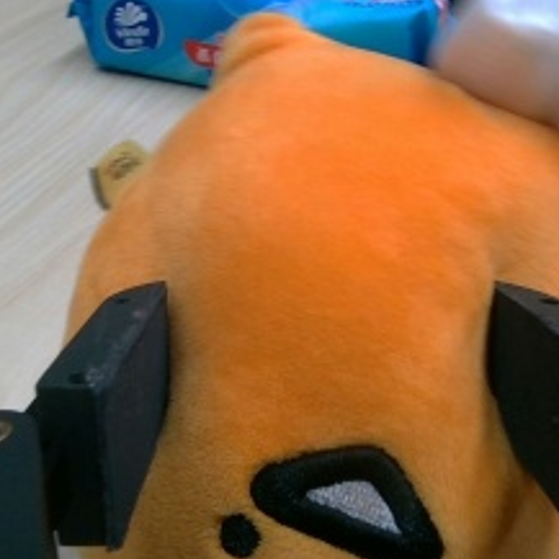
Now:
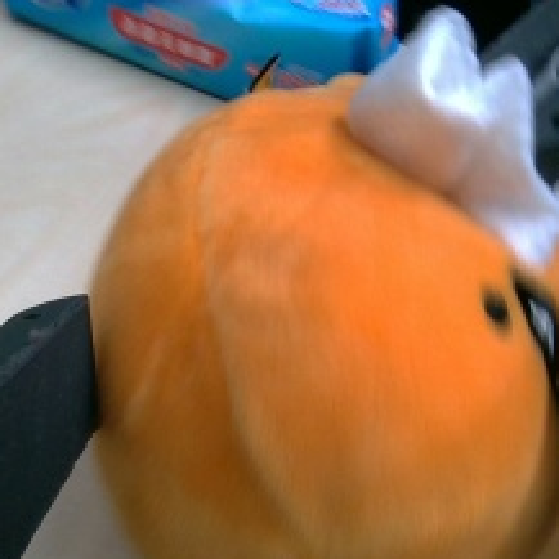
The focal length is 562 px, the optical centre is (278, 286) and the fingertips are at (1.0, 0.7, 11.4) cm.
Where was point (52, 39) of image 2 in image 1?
[138, 81]
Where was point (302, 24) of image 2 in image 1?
[360, 19]
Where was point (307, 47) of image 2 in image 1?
[367, 40]
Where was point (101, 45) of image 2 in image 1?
[180, 77]
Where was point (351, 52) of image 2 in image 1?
[410, 38]
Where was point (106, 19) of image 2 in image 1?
[182, 53]
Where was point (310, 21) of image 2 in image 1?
[366, 15]
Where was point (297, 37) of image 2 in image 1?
[357, 32]
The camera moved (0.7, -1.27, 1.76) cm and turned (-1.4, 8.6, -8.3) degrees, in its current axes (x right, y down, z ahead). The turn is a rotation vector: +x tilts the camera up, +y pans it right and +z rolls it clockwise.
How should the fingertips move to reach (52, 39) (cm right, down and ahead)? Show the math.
Match in image 1: (138, 81)
Lens distortion: small
Corrected for the turn = (138, 81) rotated by (1.4, -8.6, 8.3) degrees = (77, 30)
Shift in x = 77 - 52 = 25 px
Pixels from centre = 77 - 278 = -201 px
Depth = (focal length × move right - pixels from centre × move ahead) / shift = (562 × 0.7 - (-201) × 1.76) / 25 = (393.4 - (-353.76)) / 25 = 747.16 / 25 = 29.9 cm
Right of the camera ≈ -12.1 cm
Down from the camera ≈ -13.3 cm
Offset = (right, down, depth) - fingertips = (-12.1, -13.3, 29.9) - (1.0, 0.7, 11.4) = (-13.1, -14.0, 18.5) cm
Between the fingers? no
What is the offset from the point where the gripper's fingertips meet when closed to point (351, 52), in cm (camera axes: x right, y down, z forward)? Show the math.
Match in image 1: (410, 38)
Lens distortion: small
Corrected for the turn = (410, 38) rotated by (1.4, -8.6, 8.3) degrees = (359, 44)
Shift in x = 359 - 351 = 8 px, too small to triangulate
Depth ≈ 26.6 cm
Right of the camera = (x - centre x) × depth / focal length = (351 - 278) × 26.6 / 562 = 3.5 cm
Down from the camera = (y - centre y) × depth / focal length = (52 - 286) × 26.6 / 562 = -11.1 cm
Offset = (right, down, depth) - fingertips = (3.5, -11.1, 26.6) - (1.0, 0.7, 11.4) = (2.5, -11.8, 15.2) cm
Between the fingers? no
